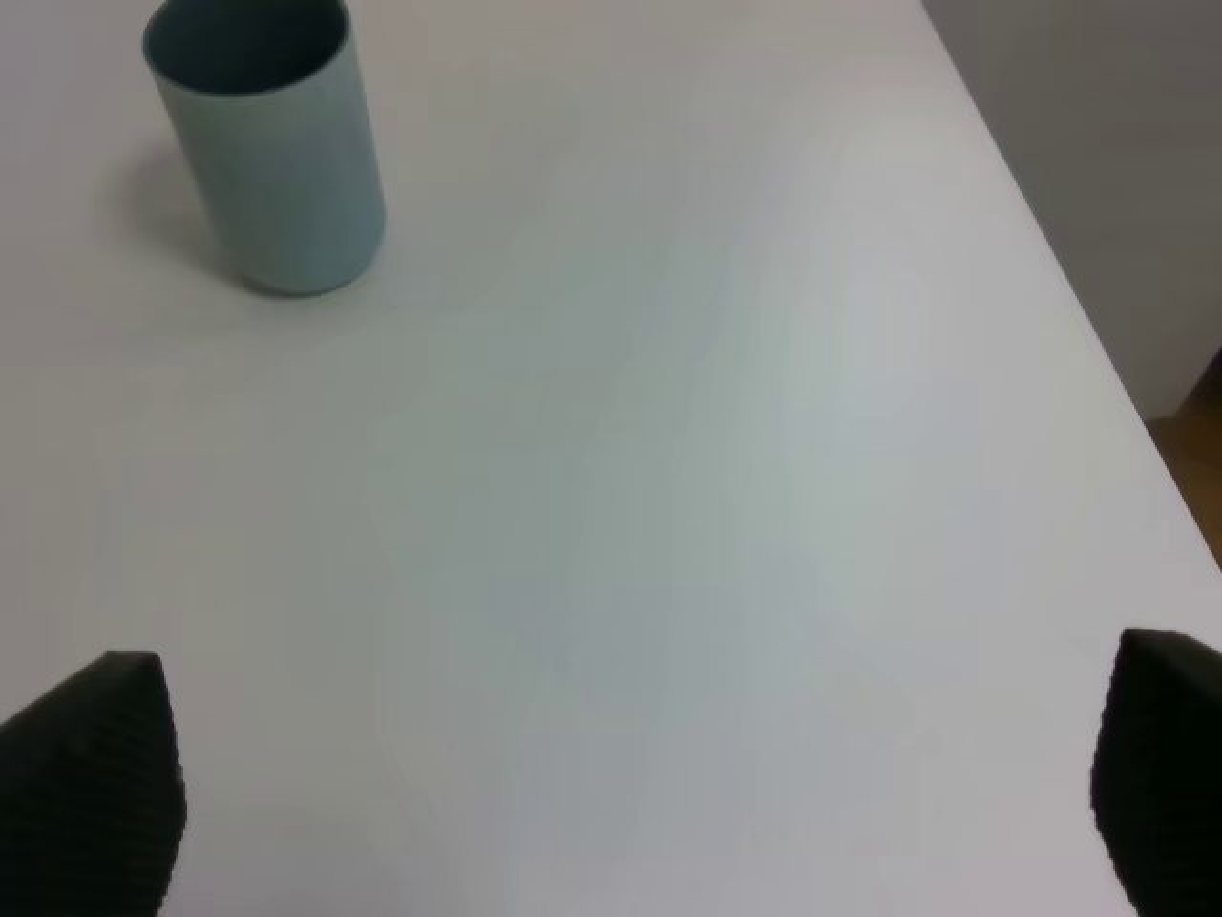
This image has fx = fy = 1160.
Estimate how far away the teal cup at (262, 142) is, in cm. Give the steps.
Physical span ≈ 6.6 cm
Edge pixels: (186, 158), (369, 122)
Apparent span = √((369 − 186)² + (158 − 122)²) = 187 px
Distance = focal length × physical span ÷ apparent span = 1160 × 6.6 ÷ 187 = 40.9 cm
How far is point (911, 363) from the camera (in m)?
0.469
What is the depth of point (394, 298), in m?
0.477
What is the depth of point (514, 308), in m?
0.477
